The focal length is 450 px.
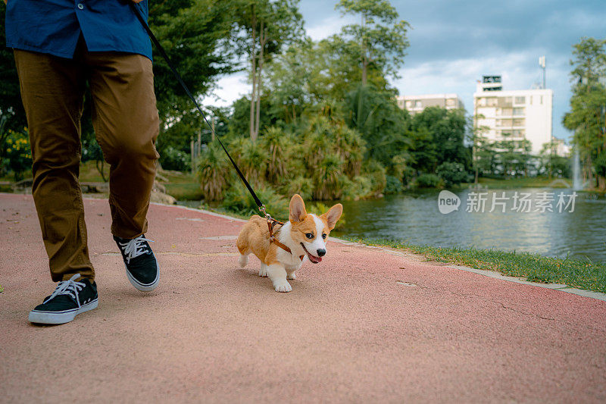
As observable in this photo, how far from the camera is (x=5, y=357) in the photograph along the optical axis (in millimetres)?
1742

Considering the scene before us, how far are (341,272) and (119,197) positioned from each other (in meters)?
1.79

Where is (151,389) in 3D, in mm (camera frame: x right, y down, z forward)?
(-513, 631, 1530)

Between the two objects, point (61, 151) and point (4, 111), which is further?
point (4, 111)

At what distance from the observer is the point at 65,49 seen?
208 centimetres

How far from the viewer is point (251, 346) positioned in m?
1.89

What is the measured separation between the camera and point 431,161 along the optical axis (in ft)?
158

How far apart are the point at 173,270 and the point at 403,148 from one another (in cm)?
3528

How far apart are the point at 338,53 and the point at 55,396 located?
126 ft

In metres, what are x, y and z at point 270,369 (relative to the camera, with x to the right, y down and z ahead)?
(-0.12, 0.62, 1.69)

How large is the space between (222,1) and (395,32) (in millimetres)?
27802

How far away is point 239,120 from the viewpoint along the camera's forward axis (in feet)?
125

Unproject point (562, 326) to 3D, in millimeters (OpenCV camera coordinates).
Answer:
(1304, 624, 2279)

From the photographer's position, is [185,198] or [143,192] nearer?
[143,192]

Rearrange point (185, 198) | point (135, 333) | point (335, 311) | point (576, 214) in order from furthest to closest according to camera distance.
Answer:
point (185, 198)
point (576, 214)
point (335, 311)
point (135, 333)

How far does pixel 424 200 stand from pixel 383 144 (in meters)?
9.96

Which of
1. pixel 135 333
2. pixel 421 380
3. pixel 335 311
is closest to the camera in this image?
pixel 421 380

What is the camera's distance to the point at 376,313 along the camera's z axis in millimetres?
2395

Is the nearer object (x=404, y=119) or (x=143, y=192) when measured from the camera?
(x=143, y=192)

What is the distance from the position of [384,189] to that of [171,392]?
29.2 meters

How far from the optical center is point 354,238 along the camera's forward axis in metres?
6.30

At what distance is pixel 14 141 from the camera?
61.0ft

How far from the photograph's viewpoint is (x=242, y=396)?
1.49 m
